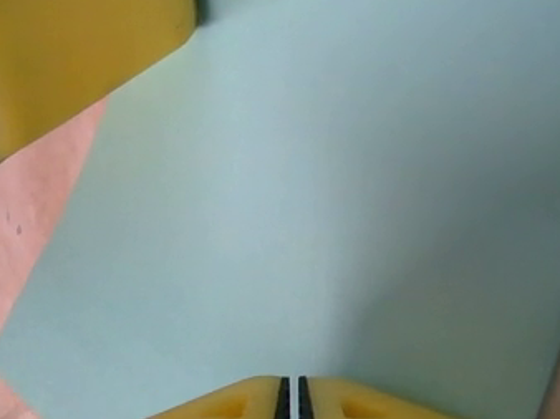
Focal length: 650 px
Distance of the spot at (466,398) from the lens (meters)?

Approximately 0.082 m

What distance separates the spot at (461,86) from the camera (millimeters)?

Approximately 73 mm

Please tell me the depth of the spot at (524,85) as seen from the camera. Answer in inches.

Approximately 2.6 in

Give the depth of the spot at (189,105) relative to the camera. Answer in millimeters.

Approximately 117 mm

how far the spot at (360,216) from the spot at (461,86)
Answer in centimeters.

Approximately 2.4 cm

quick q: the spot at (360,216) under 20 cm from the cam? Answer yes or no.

Yes

